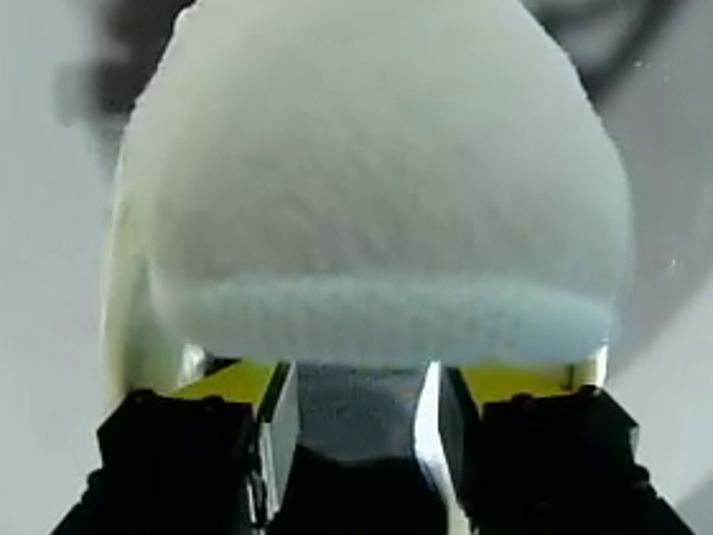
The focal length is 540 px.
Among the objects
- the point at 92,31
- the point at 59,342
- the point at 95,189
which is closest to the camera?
the point at 92,31

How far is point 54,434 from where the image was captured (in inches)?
7.88

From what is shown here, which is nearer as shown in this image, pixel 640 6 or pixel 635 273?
pixel 640 6

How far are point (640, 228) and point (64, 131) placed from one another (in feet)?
0.64

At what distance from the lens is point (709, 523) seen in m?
0.29

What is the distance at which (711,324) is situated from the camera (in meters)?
0.20

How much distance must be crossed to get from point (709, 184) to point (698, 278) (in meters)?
0.04

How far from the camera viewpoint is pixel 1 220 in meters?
0.16

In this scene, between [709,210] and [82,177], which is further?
[709,210]

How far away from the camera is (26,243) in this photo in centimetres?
16.0

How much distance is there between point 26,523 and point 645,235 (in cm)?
32.7

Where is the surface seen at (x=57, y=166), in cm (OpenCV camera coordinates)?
(-9.4, -2.7, 14.9)

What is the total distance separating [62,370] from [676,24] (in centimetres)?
25.0

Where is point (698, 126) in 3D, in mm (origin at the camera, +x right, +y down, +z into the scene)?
(120, -44, 157)

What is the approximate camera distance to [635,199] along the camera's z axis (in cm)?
16.7

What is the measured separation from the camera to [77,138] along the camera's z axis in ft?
0.48

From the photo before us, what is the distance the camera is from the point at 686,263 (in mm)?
182

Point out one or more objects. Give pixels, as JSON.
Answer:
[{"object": "insole", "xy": [357, 154]}]
